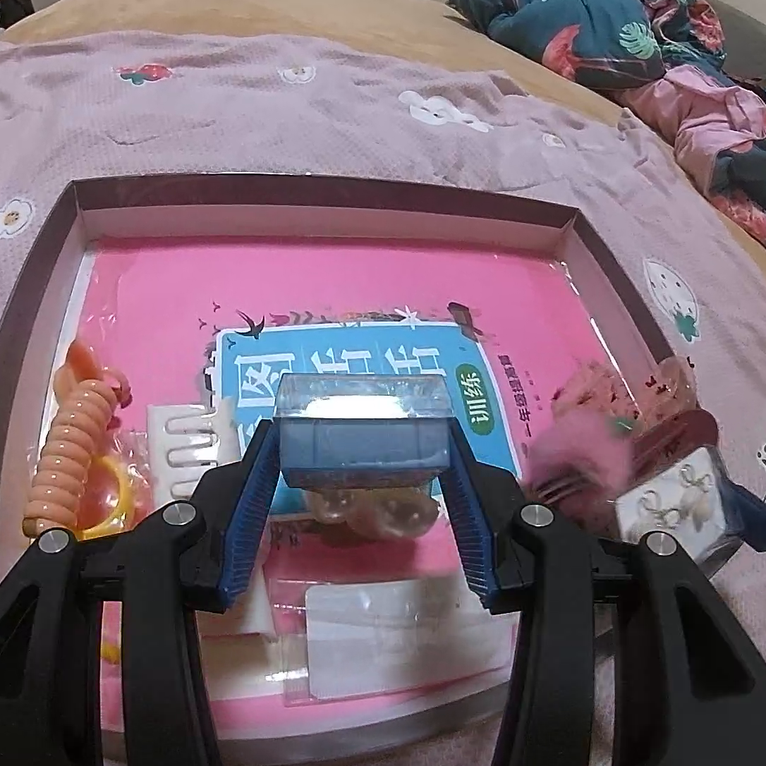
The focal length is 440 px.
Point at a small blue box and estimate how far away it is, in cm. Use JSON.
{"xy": [346, 431], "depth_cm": 10.0}
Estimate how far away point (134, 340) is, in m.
0.17
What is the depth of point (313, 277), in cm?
21.5
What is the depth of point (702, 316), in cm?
26.1
